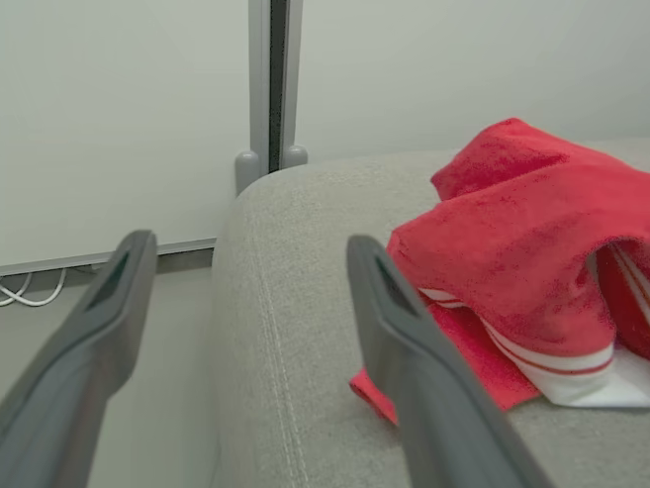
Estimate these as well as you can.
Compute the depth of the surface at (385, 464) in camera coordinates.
Depth: 241 mm.
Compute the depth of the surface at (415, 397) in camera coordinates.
Depth: 76 mm.
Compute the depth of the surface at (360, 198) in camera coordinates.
Depth: 431 mm.
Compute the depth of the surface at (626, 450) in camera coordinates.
Depth: 245 mm.
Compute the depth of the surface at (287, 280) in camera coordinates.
Depth: 356 mm.
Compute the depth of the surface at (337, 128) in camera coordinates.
Depth: 786 mm.
